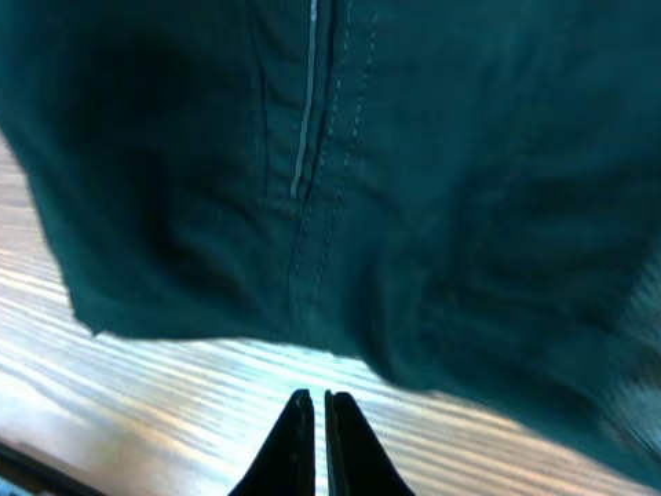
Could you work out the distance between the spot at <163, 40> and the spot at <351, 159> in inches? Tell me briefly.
Close to 2.8 inches.
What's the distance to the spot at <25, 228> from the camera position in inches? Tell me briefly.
Somewhere near 10.8 inches.
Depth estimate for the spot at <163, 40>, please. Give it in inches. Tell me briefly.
5.4 inches from the camera.
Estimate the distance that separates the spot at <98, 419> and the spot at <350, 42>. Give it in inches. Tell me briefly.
Around 13.2 inches, point to point.
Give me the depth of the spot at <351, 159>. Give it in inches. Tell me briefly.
About 5.0 inches.
